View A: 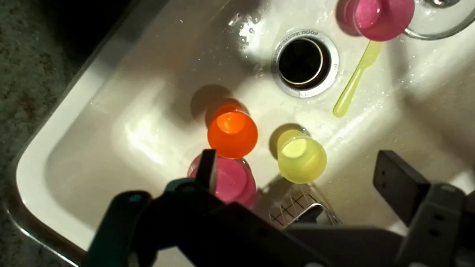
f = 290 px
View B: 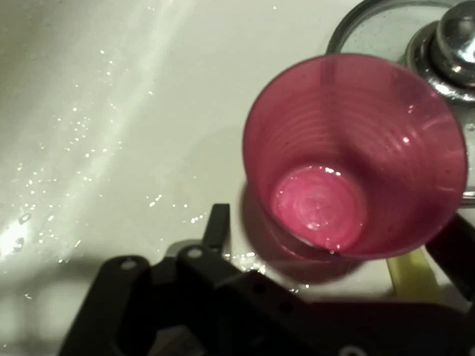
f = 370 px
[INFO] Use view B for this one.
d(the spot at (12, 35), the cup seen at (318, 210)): 18.5 centimetres
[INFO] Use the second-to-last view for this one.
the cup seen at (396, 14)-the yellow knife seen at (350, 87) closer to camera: The cup
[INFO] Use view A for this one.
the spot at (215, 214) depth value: 9.3 centimetres
